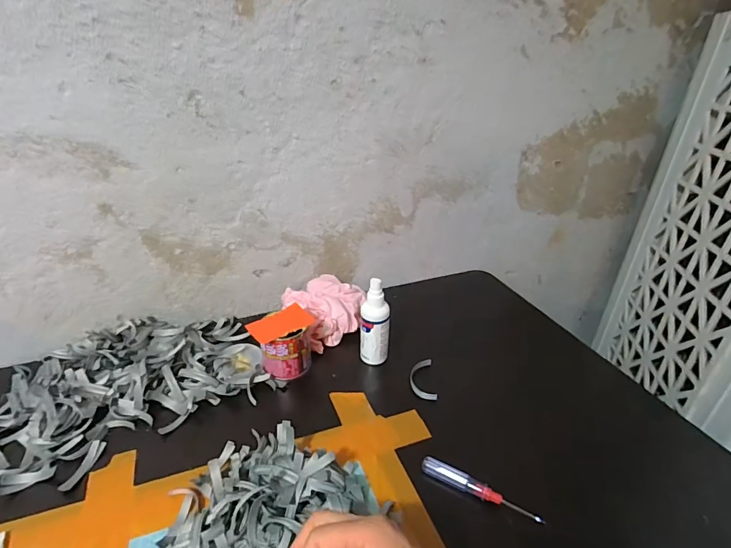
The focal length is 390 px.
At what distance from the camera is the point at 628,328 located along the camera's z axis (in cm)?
81.5

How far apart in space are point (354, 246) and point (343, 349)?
0.596 feet

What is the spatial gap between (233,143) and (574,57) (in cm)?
58.1

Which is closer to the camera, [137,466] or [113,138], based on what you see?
[137,466]

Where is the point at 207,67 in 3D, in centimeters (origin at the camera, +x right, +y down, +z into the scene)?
(-19.1, -25.1, 47.6)

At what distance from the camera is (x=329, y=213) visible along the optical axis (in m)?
0.628

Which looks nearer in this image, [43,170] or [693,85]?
[43,170]

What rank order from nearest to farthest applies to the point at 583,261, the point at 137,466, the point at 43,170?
the point at 137,466
the point at 43,170
the point at 583,261

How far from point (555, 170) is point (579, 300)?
17.06 inches

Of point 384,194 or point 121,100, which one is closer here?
point 121,100

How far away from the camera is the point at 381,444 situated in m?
0.446

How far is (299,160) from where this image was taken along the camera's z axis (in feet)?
1.865

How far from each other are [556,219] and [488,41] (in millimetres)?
405

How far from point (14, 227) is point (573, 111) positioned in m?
0.881

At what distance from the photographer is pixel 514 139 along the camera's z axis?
0.697m

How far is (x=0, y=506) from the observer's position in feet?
1.239

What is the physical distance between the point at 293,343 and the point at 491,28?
1.765 ft

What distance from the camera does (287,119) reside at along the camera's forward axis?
0.537 meters

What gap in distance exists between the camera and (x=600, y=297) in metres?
0.995

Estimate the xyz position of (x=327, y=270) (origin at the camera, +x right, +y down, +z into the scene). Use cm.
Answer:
(-6.5, -0.5, 67.1)

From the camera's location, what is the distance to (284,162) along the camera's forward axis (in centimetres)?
56.2

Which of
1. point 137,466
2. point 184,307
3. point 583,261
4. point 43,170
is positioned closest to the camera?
point 137,466

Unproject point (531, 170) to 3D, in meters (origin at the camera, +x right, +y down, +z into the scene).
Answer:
(0.314, -0.196, 0.741)
